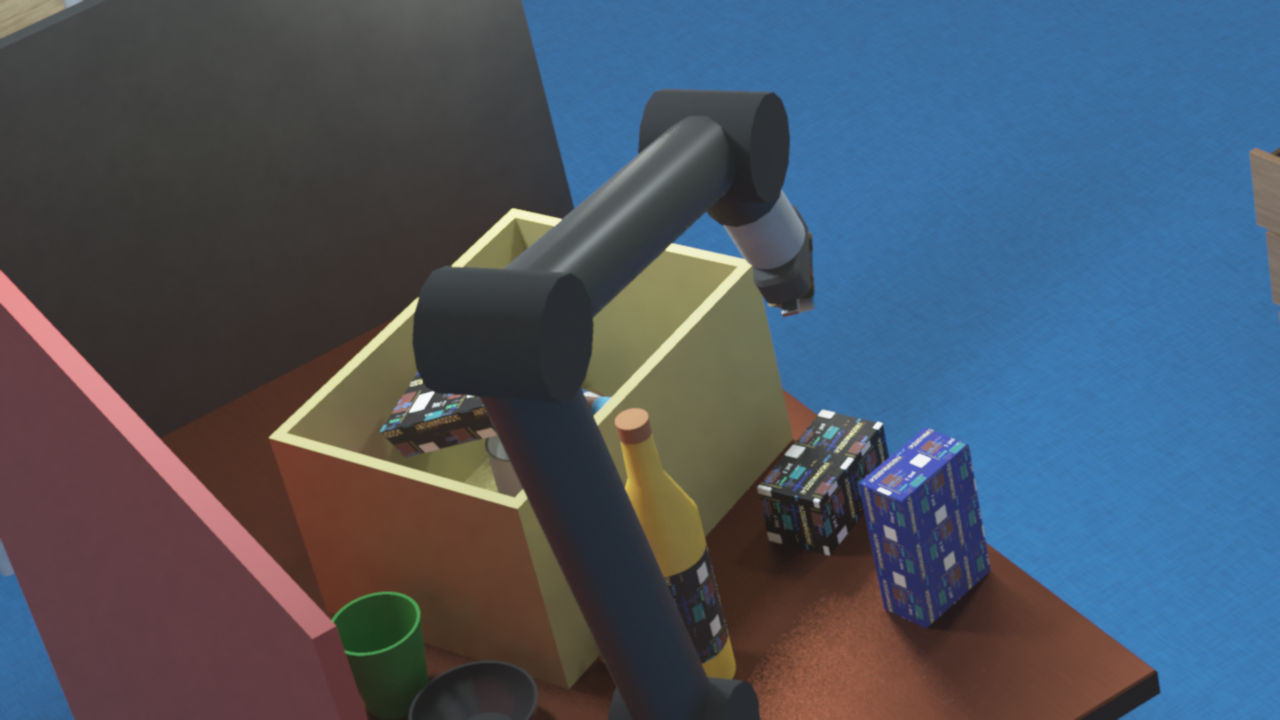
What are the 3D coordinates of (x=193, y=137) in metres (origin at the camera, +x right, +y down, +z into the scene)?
(-0.465, -0.232, 3.305)

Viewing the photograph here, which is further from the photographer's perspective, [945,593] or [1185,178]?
[1185,178]

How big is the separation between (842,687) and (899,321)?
1.802 metres

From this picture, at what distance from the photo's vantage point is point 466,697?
296.7cm

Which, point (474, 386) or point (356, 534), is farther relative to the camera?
point (356, 534)

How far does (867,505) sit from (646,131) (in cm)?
45.7

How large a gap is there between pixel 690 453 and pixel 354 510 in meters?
0.329

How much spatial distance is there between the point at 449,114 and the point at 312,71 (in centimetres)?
18.3

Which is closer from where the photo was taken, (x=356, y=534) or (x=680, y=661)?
(x=680, y=661)

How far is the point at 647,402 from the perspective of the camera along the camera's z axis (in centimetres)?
298.5

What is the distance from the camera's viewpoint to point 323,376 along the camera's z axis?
3.473m

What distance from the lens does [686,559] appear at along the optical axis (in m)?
2.838

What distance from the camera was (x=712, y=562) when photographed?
3082 millimetres

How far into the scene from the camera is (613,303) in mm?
3233

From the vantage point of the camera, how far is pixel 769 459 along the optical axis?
3.186m

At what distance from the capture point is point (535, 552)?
2885mm

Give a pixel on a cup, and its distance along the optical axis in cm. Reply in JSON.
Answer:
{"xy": [384, 651], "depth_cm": 292.6}

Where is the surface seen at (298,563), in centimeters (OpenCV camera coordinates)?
(-34.6, 20.6, 321.2)
